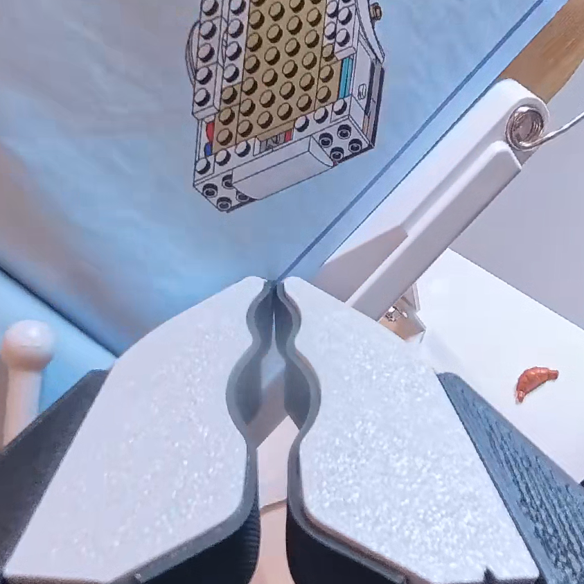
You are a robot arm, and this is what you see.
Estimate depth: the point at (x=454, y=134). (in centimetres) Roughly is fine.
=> 14 centimetres
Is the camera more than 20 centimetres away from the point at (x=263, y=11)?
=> nope
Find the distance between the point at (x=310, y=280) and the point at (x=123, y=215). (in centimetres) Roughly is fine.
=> 4 centimetres
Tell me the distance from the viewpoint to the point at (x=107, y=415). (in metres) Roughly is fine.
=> 0.08 metres
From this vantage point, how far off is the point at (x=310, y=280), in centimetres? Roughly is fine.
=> 13 centimetres
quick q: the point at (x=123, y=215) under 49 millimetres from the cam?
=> nope
